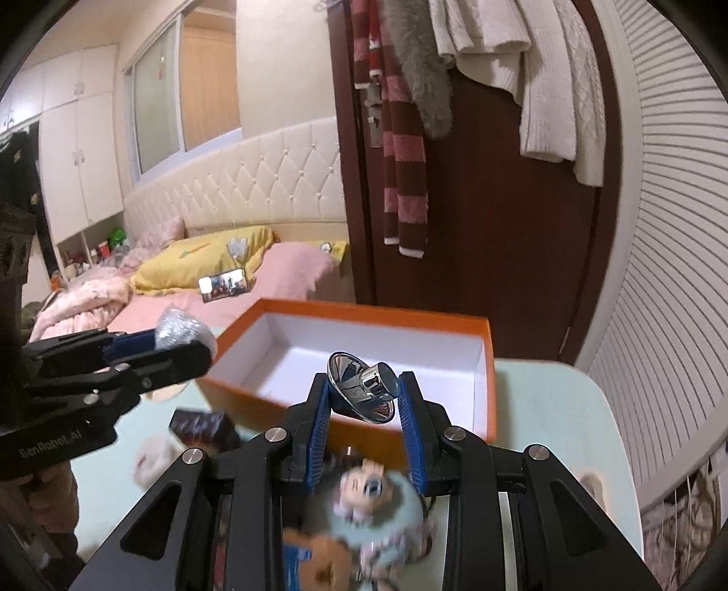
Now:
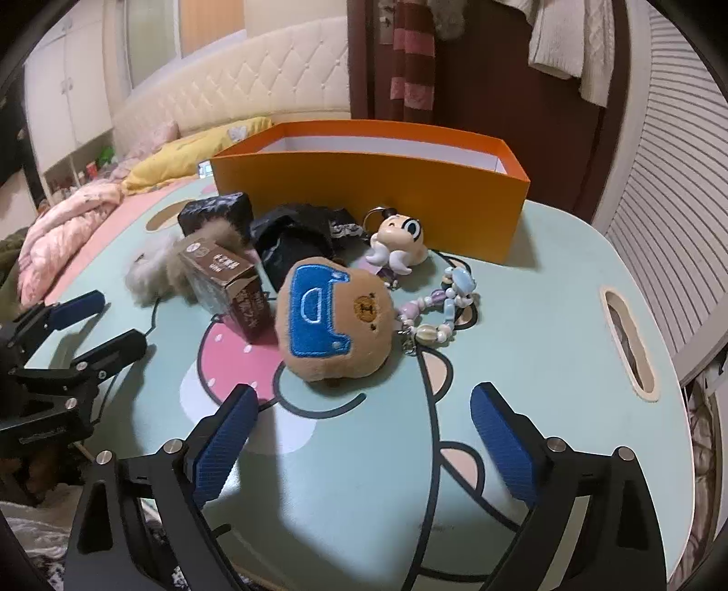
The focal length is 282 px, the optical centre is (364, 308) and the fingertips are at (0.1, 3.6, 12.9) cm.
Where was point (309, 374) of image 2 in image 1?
out of view
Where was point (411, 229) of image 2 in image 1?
[372, 492]
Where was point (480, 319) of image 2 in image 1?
[434, 547]
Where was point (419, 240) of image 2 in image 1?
[380, 497]
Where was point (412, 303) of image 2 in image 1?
[371, 549]
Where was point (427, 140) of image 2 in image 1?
[407, 326]
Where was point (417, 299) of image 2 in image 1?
[377, 542]
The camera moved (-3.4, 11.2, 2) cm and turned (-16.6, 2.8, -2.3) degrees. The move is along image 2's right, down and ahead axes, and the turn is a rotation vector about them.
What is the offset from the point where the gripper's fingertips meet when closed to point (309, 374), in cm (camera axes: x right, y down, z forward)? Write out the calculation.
In image 1: out of view, so can't triangulate
Estimated depth ~ 11.1 cm
Right of the camera = (x - centre x) * depth / focal length = (309 - 364) * 11.1 / 282 = -2.2 cm
Down from the camera = (y - centre y) * depth / focal length = (374 - 308) * 11.1 / 282 = 2.6 cm
From the fingertips = (right, down, depth) - fingertips = (-2.2, 2.6, 11.1) - (0.1, 3.6, 12.9) = (-2.3, -1.0, -1.8) cm
Is that point where the fingertips would close? maybe
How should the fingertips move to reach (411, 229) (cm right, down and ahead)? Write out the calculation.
In image 1: (372, 492)
Lens distortion: too large to triangulate
Estimated depth ~ 16.0 cm
Right of the camera ~ 2.8 cm
Down from the camera ~ -4.7 cm
From the fingertips = (right, down, depth) - fingertips = (2.8, -4.7, 16.0) - (0.1, 3.6, 12.9) = (2.7, -8.3, 3.1) cm
Is that point where the fingertips would close? no
